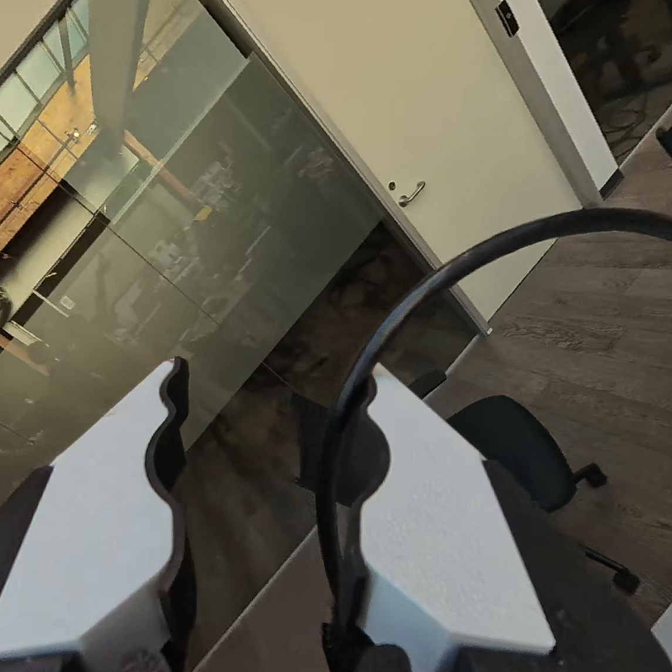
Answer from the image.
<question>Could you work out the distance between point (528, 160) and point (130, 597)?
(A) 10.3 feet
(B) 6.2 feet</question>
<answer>(A)</answer>
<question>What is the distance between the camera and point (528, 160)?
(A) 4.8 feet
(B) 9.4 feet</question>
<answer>(B)</answer>
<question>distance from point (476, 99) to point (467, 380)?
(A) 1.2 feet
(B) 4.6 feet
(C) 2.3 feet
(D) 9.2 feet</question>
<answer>(B)</answer>
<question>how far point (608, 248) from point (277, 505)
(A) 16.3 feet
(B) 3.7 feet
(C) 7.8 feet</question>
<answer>(C)</answer>
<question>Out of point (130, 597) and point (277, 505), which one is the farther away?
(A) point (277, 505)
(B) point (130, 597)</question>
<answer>(A)</answer>
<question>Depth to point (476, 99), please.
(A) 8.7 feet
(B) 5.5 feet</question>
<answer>(A)</answer>
